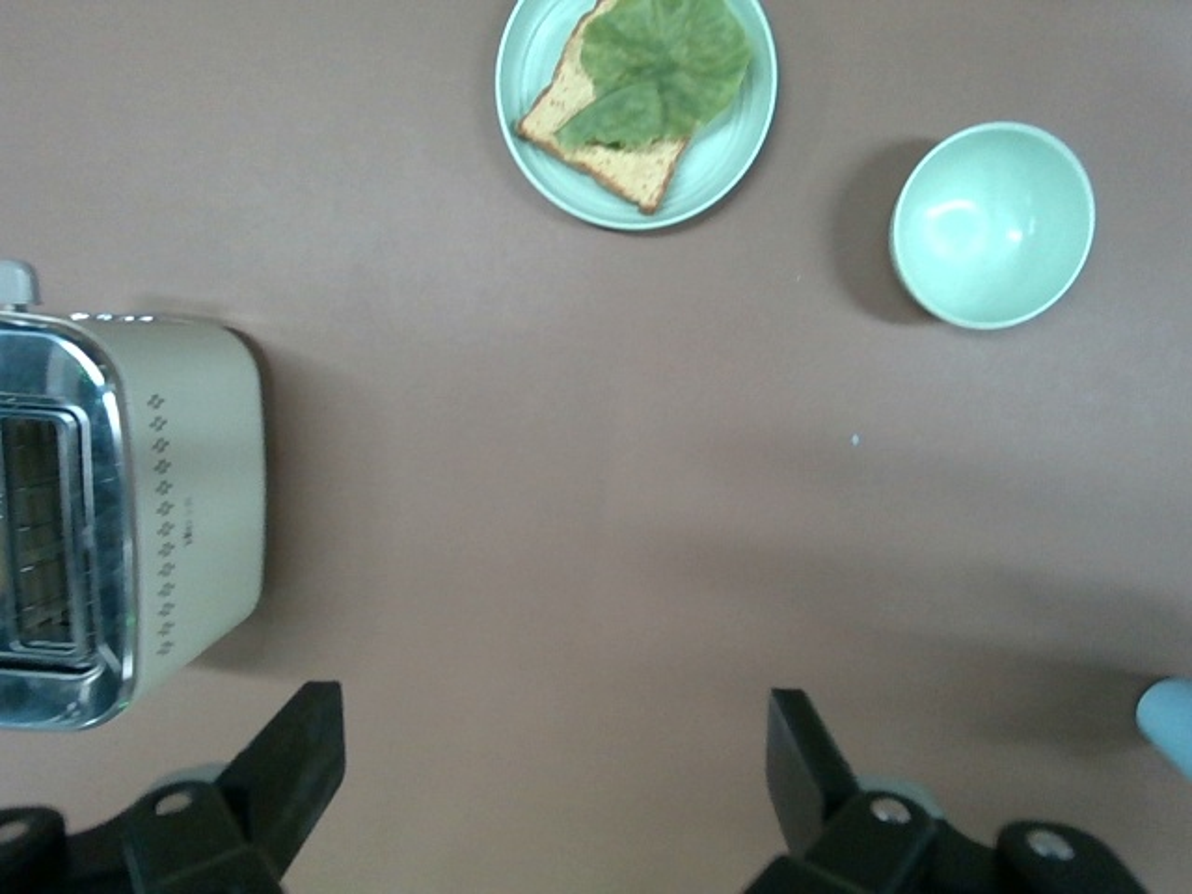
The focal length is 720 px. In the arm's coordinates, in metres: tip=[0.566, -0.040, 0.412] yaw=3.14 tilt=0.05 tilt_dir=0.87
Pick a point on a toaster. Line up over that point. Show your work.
Toaster: at (131, 410)
Going straight down, the gripper lands at: (605, 468)
Gap right in the picture ≈ -0.269 m
Gap up in the picture ≈ 0.063 m
Picture right, in the arm's axes = (cos(yaw), sin(yaw)) = (cos(3.14), sin(3.14)) = (-1.000, 0.002)
Picture up, in the arm's axes = (-sin(yaw), cos(yaw)) = (-0.002, -1.000)
Move = gap right * picture right + gap up * picture up = -0.269 * (-1.000, 0.002) + 0.063 * (-0.002, -1.000) = (0.269, -0.064) m
Target = tip + move = (0.566, -0.040) + (0.269, -0.064) = (0.835, -0.104) m
Distance to move = sqrt(0.269^2 + (-0.064)^2) = 0.277 m
Lined up already (within 0.02 m)? 0.277 >= 0.02, so no
